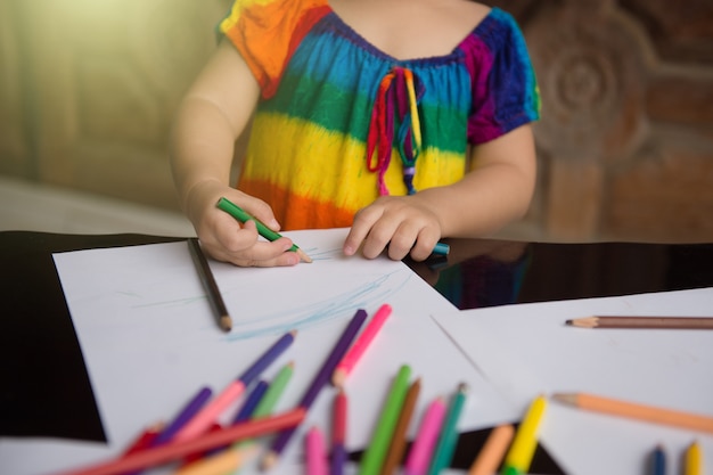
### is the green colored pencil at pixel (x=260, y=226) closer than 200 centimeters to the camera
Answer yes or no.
yes

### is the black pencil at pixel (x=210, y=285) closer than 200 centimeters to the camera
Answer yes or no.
yes

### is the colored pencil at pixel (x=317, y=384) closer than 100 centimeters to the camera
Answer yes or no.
yes

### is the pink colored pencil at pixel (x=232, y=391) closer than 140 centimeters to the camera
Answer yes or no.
yes

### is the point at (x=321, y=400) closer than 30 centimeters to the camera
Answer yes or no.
no

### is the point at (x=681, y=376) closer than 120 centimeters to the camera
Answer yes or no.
yes

